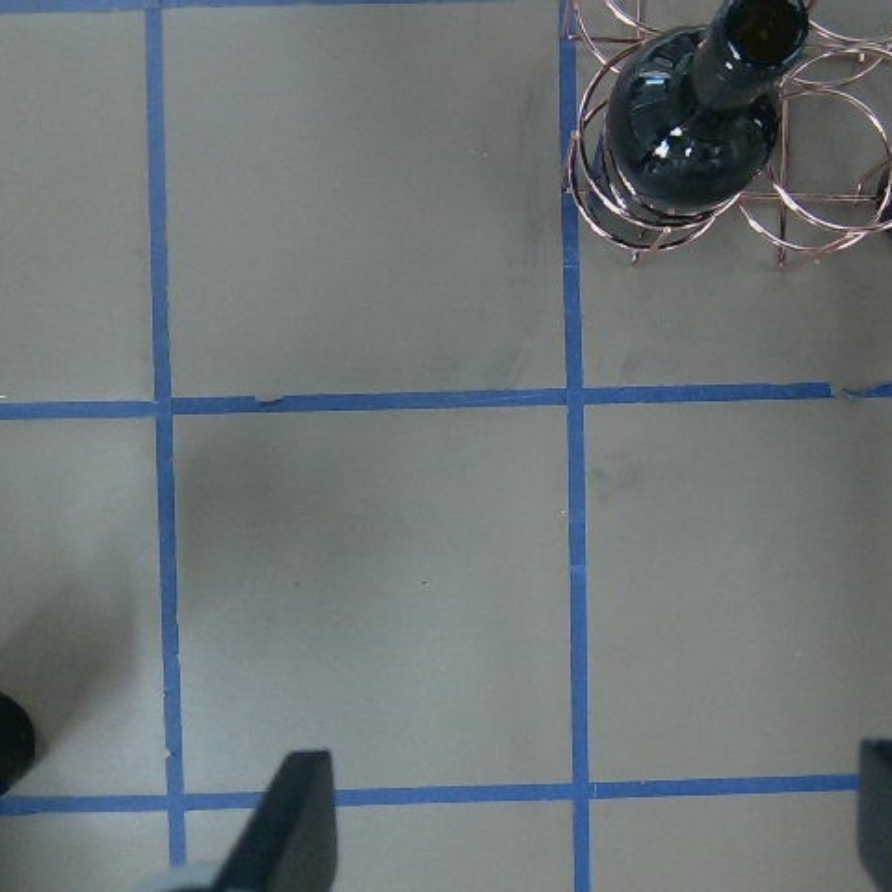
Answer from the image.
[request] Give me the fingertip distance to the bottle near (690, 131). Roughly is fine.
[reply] about 10 inches
